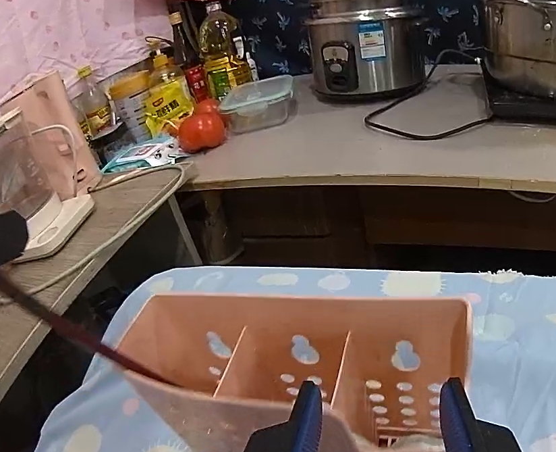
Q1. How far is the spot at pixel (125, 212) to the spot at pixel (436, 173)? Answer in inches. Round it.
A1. 18

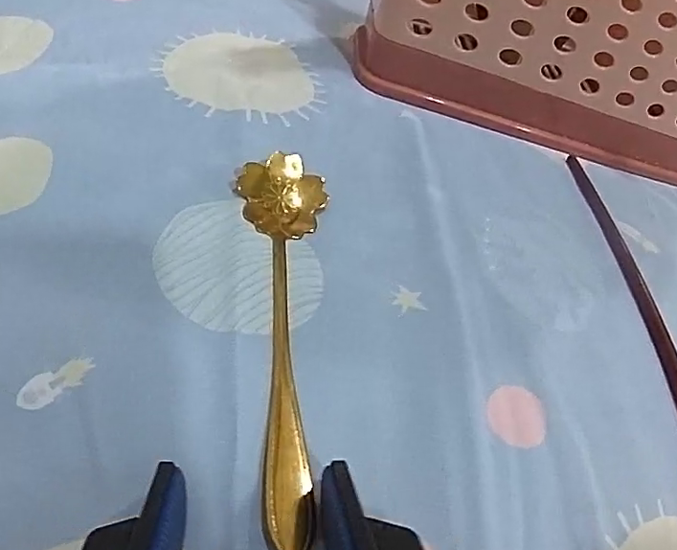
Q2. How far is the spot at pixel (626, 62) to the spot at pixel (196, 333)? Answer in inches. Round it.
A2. 8

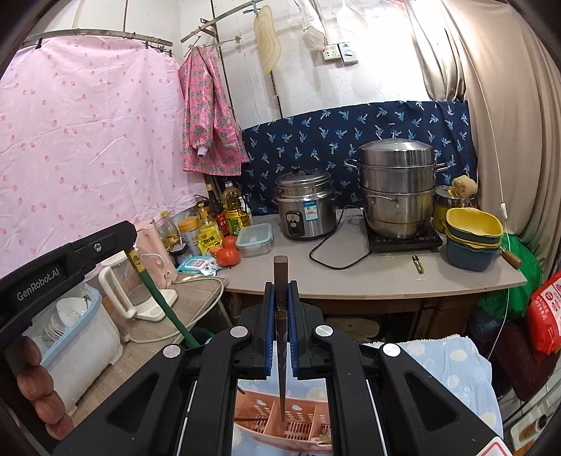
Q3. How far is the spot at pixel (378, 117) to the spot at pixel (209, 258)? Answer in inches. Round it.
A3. 38

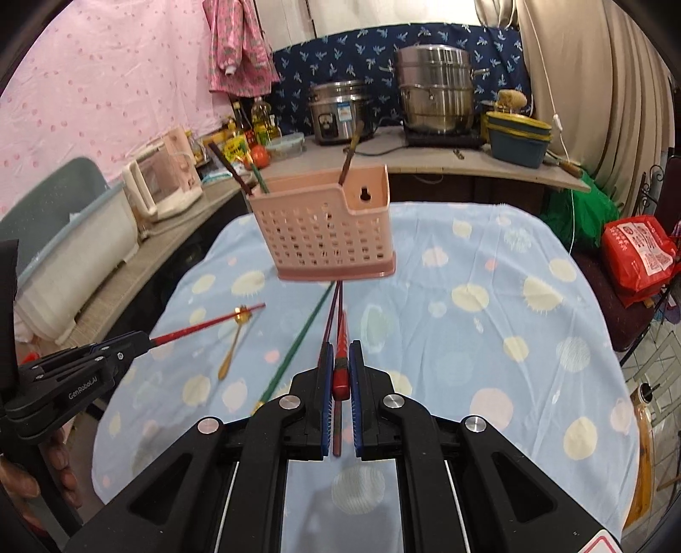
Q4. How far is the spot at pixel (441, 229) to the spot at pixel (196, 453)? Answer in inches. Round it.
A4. 17

